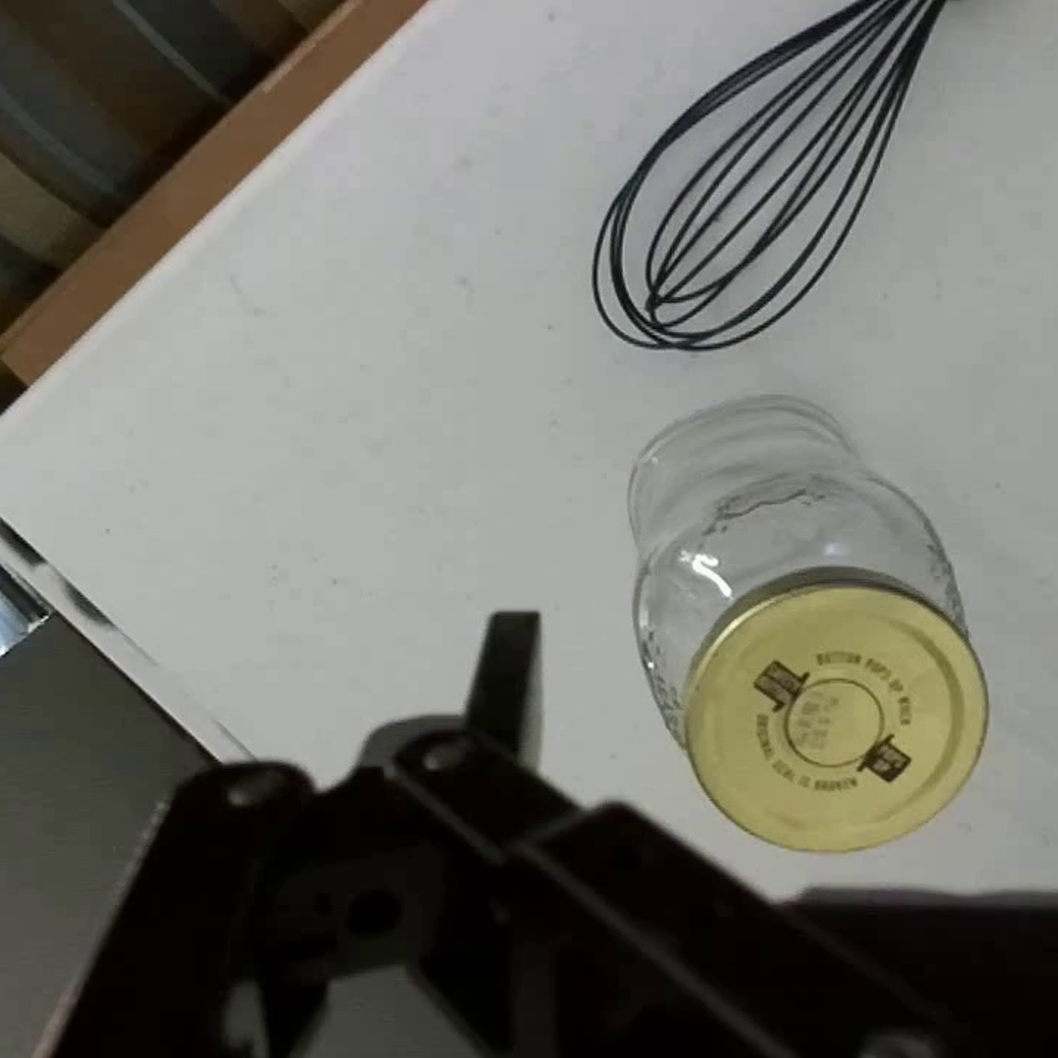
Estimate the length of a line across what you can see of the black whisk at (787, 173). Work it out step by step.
Real span ≈ 6.8 cm
Edges: (693, 104), (853, 221)
Span in pixels = √((853 − 693)² + (221 − 104)²) = 198 px
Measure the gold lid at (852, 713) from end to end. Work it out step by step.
Real span ≈ 6.4 cm
Edges: (686, 713), (985, 713)
Span in pixels = 985 − 686 = 299 px
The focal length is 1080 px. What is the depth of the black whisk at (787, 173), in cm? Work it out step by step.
Depth = focal length × real span ÷ span in pixels = 1080 × 6.8 ÷ 198 = 37.1 cm
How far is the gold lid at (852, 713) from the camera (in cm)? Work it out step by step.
Depth = focal length × real span ÷ span in pixels = 1080 × 6.4 ÷ 299 = 23.1 cm
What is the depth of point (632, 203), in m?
0.356
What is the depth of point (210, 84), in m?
0.415
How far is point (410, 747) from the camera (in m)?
0.114
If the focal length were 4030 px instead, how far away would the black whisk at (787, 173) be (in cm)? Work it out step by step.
Depth = focal length × real span ÷ span in pixels = 4030 × 6.8 ÷ 198 = 138.4 cm
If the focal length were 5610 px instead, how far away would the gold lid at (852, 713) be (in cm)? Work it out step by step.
Depth = focal length × real span ÷ span in pixels = 5610 × 6.4 ÷ 299 = 120.1 cm
